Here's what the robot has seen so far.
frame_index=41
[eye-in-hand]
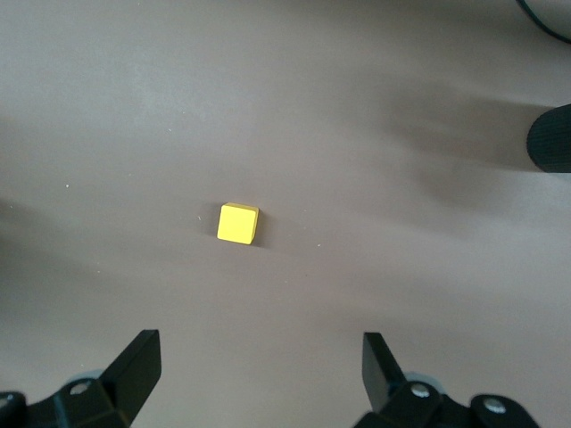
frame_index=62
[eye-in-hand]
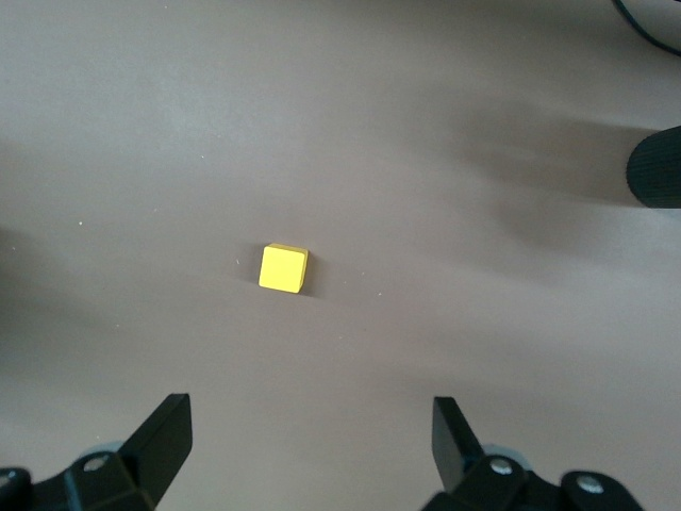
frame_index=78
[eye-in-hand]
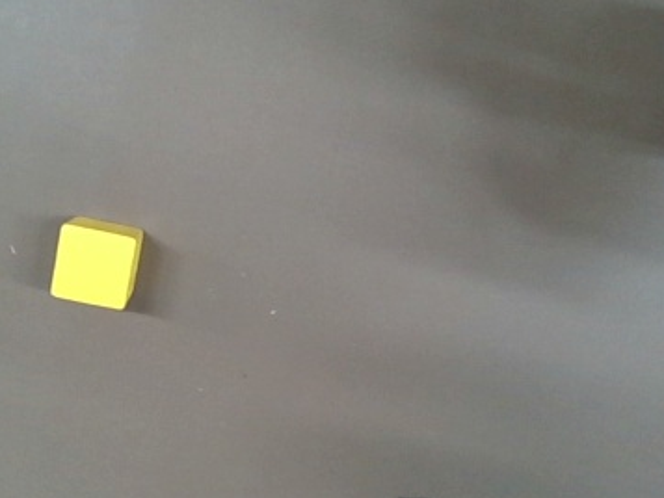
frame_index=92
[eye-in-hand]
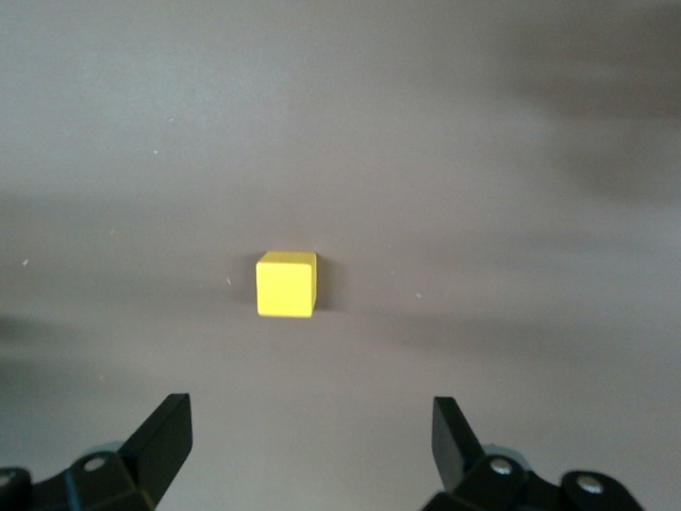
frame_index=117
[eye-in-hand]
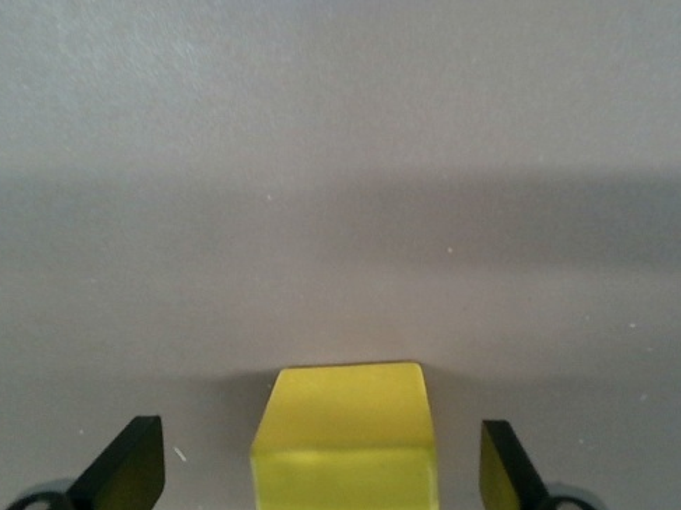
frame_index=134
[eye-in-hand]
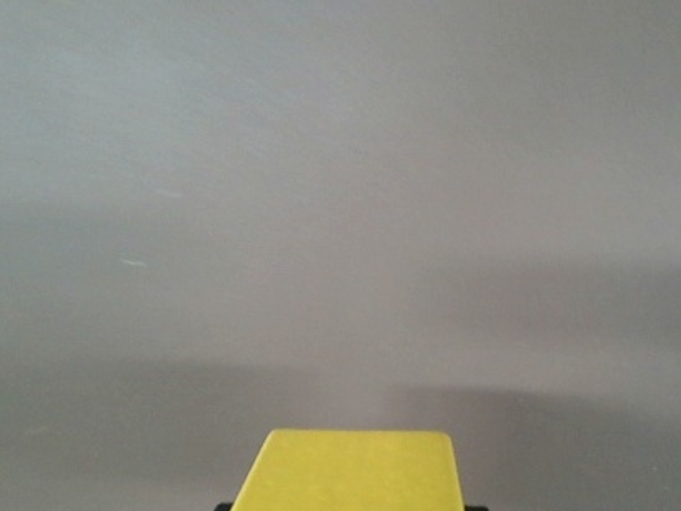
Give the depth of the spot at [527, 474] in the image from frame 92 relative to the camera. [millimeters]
around 103 mm
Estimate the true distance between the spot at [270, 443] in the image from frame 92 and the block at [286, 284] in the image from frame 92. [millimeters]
around 220 mm
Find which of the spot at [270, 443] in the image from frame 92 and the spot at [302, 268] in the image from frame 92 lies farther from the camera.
the spot at [270, 443] in the image from frame 92
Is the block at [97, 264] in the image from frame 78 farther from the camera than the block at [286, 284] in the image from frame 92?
yes
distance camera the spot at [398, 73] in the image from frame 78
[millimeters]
around 511 mm
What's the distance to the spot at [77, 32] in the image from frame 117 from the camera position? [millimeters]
around 171 mm
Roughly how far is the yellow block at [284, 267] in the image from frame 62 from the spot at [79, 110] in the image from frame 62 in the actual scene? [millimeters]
around 345 mm
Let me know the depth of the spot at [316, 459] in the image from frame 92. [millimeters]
around 476 mm
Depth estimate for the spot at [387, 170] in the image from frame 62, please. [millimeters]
around 527 mm
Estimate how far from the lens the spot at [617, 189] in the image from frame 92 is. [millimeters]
around 380 mm
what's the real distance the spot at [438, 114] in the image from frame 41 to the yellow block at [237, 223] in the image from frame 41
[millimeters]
around 338 mm
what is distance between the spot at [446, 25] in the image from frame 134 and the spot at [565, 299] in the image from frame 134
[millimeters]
around 120 mm
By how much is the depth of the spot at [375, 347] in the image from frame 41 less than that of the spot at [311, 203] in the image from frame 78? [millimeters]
387 mm
